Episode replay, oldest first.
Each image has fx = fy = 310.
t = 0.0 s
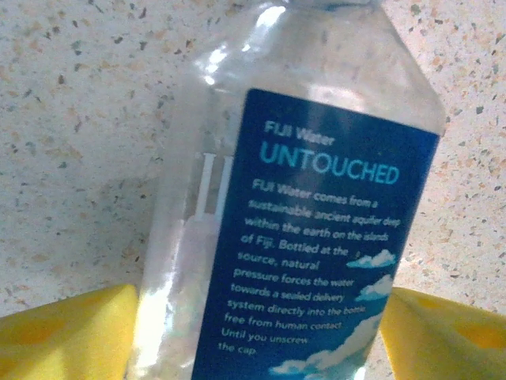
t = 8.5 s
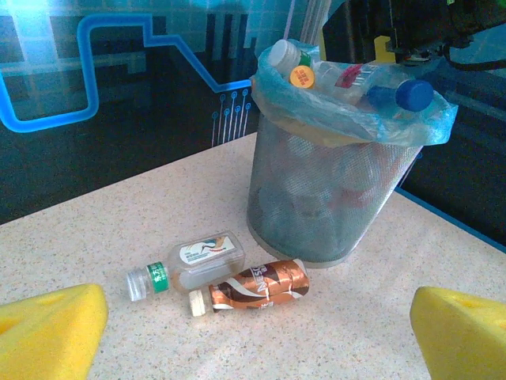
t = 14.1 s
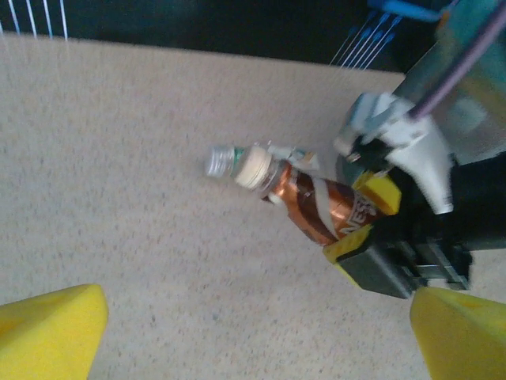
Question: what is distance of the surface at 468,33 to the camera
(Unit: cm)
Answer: about 29.7 cm

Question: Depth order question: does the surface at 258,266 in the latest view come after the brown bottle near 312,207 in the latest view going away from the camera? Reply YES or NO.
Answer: YES

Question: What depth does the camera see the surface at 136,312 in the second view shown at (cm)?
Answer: about 40.5 cm

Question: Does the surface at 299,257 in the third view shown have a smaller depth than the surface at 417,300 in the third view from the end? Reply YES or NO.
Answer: NO

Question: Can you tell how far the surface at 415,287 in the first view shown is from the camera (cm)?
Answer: about 12.8 cm

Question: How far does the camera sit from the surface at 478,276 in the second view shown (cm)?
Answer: about 56.8 cm

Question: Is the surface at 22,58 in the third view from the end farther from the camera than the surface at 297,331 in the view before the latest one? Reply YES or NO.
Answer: NO

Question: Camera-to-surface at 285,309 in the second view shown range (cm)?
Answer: about 44.6 cm

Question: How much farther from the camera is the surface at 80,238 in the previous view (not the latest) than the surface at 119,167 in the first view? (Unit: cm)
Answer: 38.3 cm

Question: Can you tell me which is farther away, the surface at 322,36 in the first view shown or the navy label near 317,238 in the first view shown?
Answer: the surface at 322,36 in the first view shown

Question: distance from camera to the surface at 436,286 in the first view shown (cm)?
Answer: about 12.9 cm

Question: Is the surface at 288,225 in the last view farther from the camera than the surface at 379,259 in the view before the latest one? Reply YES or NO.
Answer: NO

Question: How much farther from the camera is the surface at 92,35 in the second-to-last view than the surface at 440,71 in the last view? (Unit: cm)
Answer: 10.2 cm

